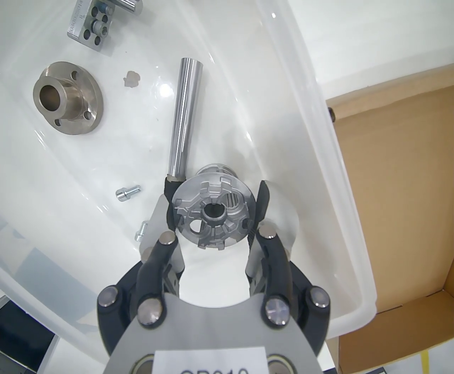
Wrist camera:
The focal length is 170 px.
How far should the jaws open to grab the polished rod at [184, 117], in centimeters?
1.6 centimeters

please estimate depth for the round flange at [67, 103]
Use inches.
4.9 inches

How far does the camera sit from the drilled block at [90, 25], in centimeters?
10.7 centimeters

